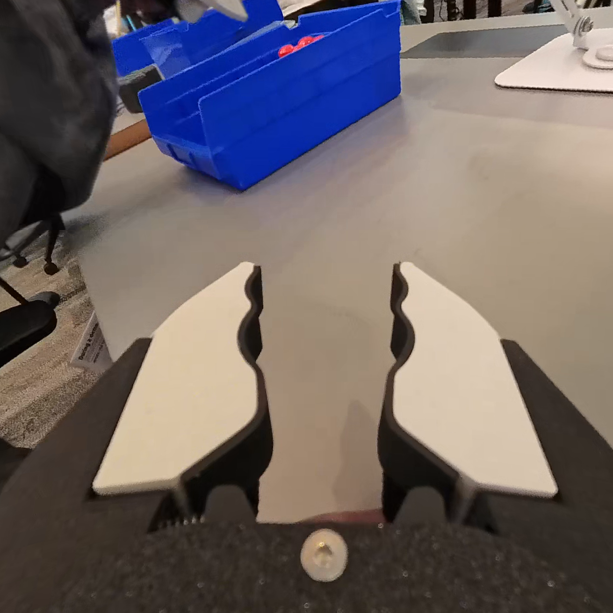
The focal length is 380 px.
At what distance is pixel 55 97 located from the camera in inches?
14.75

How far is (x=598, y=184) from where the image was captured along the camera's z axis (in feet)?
0.831

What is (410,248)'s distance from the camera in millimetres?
271

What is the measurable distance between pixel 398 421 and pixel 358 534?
2.4 cm

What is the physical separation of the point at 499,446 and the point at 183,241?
14.66 inches

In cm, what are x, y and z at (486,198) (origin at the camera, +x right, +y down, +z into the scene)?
(14.1, -8.4, 28.3)

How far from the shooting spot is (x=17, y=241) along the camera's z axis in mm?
2567

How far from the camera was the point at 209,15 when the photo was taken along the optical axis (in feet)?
2.731

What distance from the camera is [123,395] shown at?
79 millimetres

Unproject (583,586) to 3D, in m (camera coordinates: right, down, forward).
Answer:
(0.037, 0.037, 0.049)

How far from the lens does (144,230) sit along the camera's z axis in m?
0.437

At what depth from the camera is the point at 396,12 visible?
430mm

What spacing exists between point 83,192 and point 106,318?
0.213 metres

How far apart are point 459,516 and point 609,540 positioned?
2.1 centimetres

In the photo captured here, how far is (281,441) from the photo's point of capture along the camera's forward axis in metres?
0.198

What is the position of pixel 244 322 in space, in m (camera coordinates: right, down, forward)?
(-0.015, 0.004, 0.098)
